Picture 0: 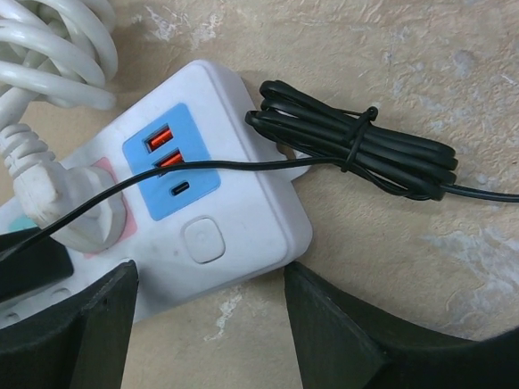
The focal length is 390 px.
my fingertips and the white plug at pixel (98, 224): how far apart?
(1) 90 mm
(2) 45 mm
2
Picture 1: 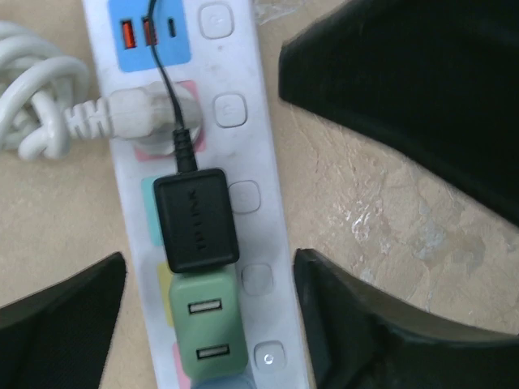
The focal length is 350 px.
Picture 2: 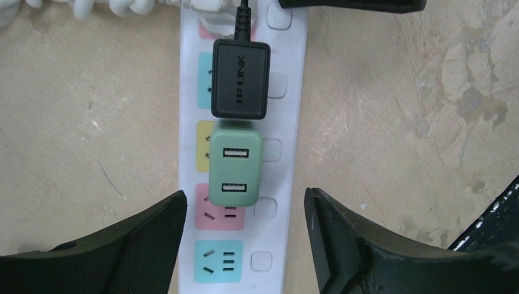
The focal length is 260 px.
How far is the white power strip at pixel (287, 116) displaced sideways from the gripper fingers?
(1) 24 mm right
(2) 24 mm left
1
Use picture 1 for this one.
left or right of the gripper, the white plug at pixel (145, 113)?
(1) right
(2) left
2
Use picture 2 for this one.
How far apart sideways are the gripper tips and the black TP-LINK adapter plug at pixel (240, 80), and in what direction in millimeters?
3 mm left.
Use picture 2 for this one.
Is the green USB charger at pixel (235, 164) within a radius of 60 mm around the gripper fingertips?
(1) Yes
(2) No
1
